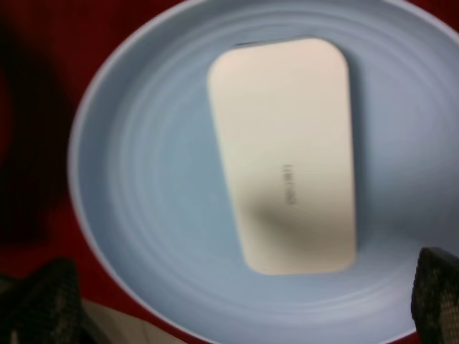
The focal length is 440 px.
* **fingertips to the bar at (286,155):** 9.8 cm
